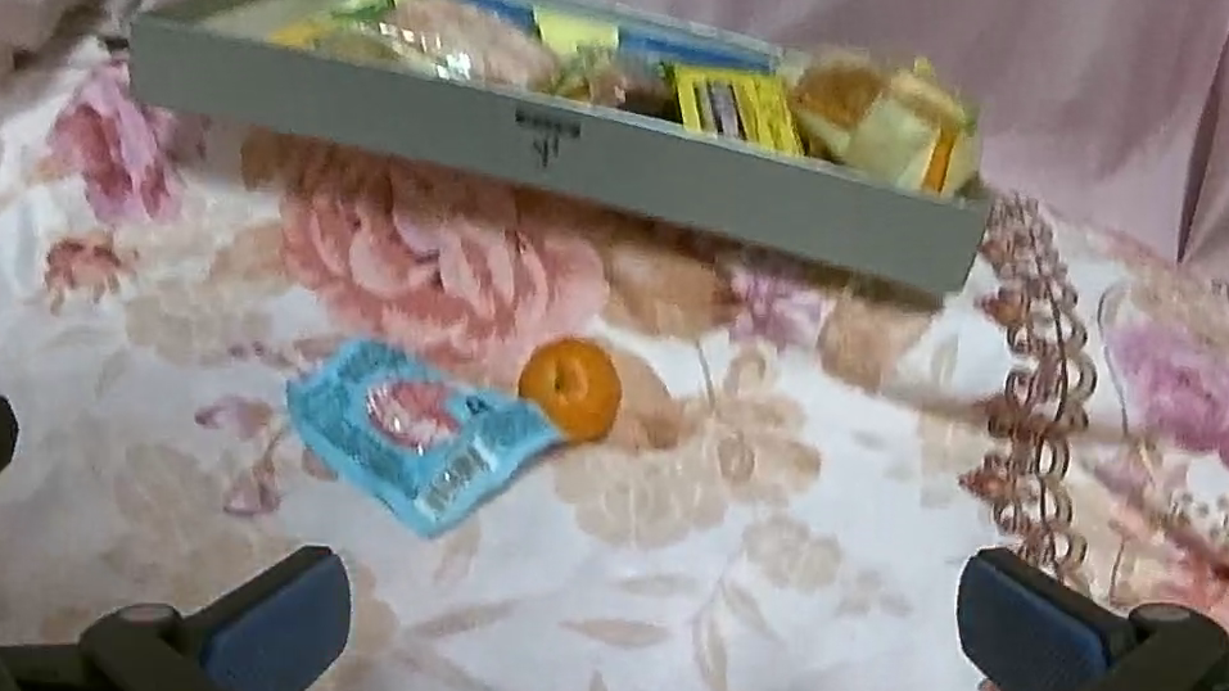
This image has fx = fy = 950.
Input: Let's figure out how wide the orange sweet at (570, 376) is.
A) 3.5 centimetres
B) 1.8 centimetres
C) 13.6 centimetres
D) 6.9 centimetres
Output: A
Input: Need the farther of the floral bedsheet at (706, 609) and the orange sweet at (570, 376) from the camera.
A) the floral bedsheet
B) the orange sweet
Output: B
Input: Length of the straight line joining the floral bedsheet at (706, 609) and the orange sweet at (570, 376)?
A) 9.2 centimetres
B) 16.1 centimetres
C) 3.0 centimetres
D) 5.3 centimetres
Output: A
